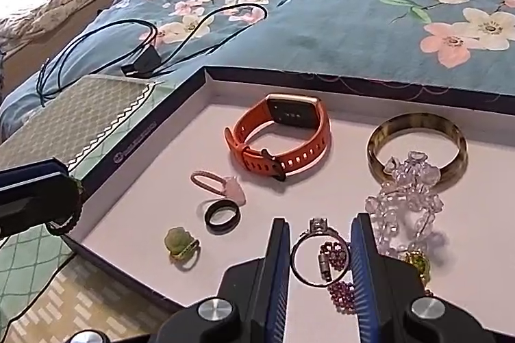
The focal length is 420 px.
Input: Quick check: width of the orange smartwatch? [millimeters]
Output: about 67 millimeters
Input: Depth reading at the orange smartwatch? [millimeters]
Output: about 292 millimeters
